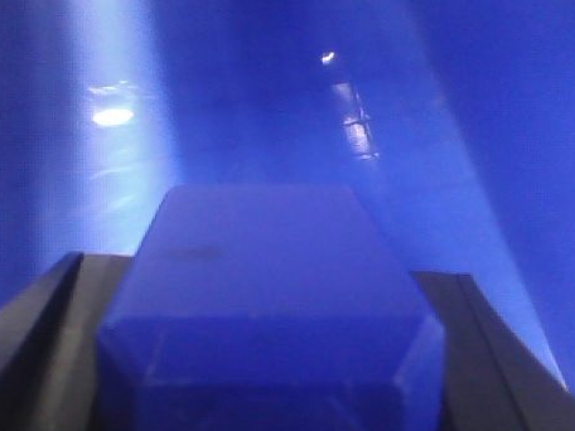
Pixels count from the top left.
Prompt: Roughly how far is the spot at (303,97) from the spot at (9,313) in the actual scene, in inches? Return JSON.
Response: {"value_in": 14.4}

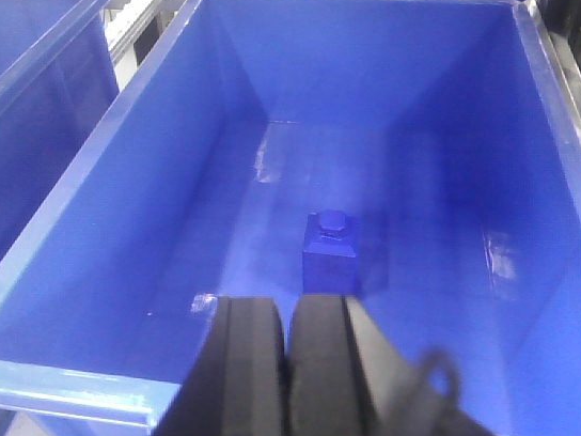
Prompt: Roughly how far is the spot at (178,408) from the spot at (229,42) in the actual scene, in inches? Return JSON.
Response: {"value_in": 22.8}

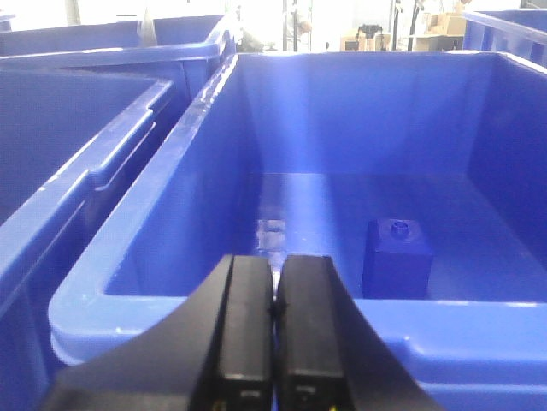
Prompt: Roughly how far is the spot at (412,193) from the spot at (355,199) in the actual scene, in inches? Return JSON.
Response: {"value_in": 3.0}

